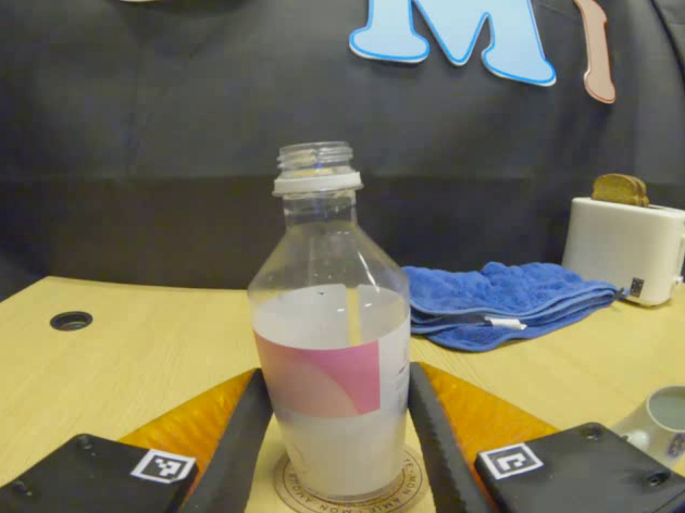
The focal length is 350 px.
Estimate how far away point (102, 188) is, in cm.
41.0
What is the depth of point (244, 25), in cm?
40.2
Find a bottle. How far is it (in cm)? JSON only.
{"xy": [331, 288], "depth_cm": 10.5}
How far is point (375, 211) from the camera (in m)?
0.473
